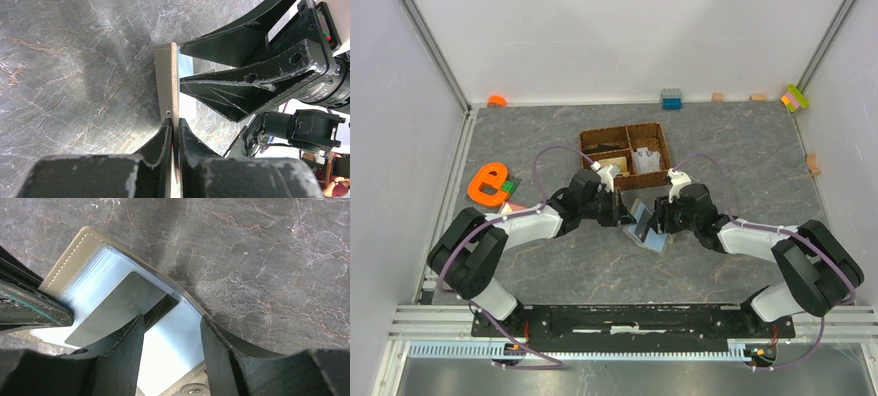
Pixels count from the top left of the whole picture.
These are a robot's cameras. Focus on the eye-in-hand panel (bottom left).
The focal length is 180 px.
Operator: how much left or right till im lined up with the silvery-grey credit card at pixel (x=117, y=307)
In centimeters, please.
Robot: left: 4.2 centimeters
